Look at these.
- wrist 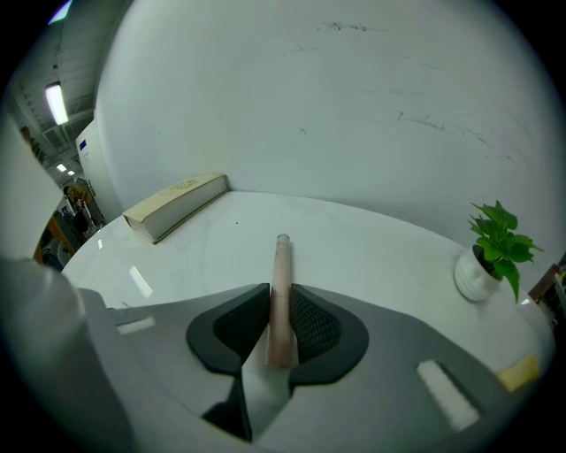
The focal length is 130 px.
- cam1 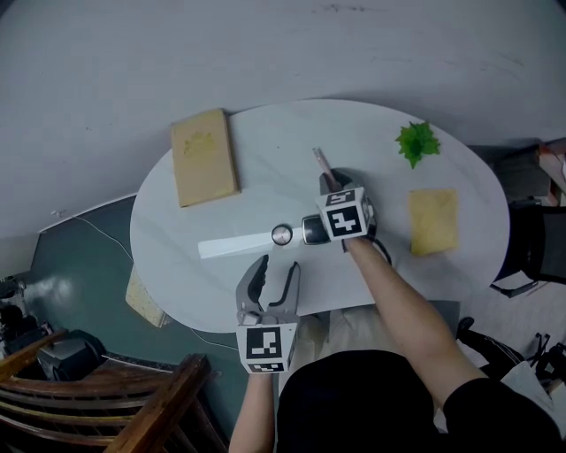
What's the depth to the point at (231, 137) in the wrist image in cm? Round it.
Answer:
It's about 25cm away.
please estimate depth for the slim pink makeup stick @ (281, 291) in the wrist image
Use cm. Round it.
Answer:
11cm.
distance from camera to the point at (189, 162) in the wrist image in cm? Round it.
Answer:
Approximately 34cm.
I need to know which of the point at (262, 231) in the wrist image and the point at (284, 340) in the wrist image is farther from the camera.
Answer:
The point at (262, 231) in the wrist image is farther.
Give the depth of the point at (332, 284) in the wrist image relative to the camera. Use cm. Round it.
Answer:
Its depth is about 12cm.
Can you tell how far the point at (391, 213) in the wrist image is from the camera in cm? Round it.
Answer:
Approximately 22cm.
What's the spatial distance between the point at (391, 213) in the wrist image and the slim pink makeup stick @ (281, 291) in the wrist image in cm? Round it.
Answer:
~25cm
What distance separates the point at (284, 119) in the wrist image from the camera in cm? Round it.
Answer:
Close to 20cm.
